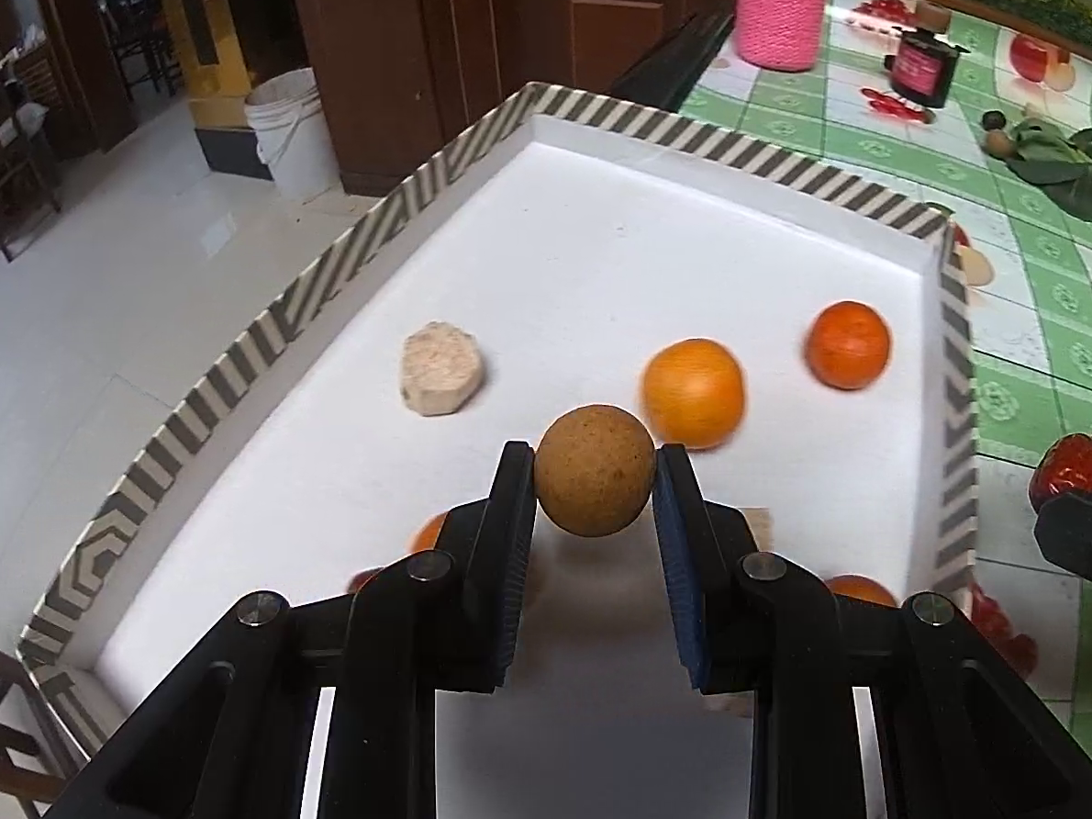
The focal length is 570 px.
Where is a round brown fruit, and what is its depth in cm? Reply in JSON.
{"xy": [596, 454], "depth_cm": 10.8}
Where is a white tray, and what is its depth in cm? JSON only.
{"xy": [580, 230], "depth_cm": 25.1}
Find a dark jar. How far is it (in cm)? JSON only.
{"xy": [921, 72], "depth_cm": 39.0}
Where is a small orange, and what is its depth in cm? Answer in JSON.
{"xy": [851, 334], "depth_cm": 18.6}
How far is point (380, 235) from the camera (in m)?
0.20
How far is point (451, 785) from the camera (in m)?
0.11
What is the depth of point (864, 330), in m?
0.19
